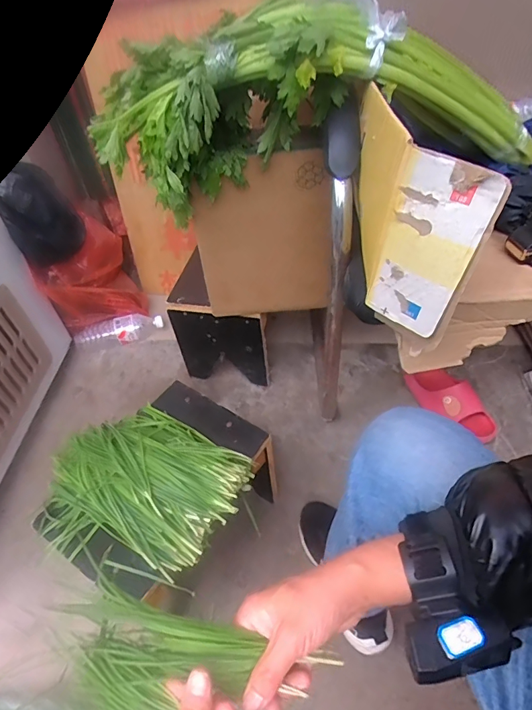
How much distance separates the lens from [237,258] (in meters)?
0.754

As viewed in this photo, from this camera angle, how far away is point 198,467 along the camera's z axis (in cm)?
57.4

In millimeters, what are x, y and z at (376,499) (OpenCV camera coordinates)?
(112, 147, 439)

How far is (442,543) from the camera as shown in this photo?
326 mm

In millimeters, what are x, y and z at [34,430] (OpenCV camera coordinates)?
(-527, 172, 998)

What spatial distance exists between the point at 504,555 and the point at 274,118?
57.4 centimetres

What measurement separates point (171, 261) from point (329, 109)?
2.461 feet

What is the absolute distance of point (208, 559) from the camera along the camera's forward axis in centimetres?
76.9

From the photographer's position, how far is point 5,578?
826 mm

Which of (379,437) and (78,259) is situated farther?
(78,259)

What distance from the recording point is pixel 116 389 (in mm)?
1077

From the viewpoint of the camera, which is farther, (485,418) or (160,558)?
(485,418)

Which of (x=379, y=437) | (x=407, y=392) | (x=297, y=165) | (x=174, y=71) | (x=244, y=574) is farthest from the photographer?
(x=407, y=392)

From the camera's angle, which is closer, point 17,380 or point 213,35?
point 213,35

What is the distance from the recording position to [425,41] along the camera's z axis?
515 mm

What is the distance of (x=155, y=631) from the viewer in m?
0.319

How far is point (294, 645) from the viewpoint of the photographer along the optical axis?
0.307 m

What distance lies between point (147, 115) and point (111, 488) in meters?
0.483

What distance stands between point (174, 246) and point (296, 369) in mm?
474

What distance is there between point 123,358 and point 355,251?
2.363 ft

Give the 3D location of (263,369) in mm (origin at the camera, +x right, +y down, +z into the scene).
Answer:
(-6, 34, 1012)

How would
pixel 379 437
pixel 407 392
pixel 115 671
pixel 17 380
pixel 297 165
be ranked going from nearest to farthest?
pixel 115 671
pixel 379 437
pixel 297 165
pixel 17 380
pixel 407 392

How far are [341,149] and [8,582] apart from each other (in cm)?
94.6
